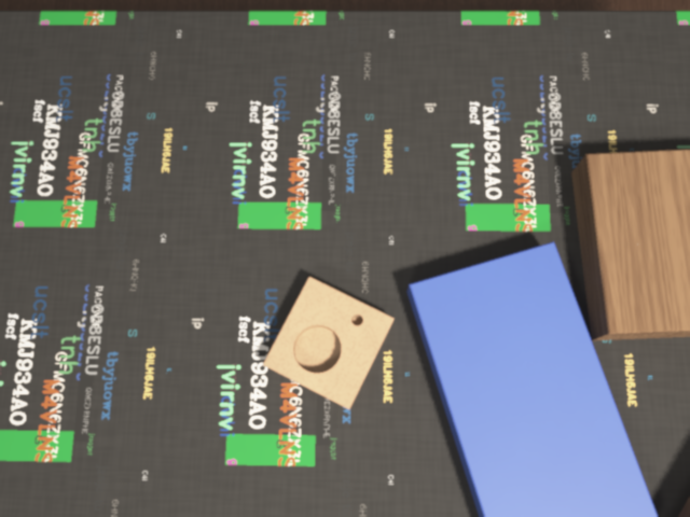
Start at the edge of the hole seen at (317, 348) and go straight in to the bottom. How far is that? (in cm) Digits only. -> 1.1
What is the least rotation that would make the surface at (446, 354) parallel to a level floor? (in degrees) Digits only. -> 0
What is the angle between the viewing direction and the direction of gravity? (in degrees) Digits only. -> 14
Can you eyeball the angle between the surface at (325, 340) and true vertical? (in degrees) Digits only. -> 90
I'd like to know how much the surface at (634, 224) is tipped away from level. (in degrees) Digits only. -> 0
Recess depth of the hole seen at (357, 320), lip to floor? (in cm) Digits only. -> 0.9
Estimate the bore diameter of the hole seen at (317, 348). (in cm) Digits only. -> 3.0
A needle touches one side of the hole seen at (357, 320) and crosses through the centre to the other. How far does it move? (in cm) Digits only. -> 0.7
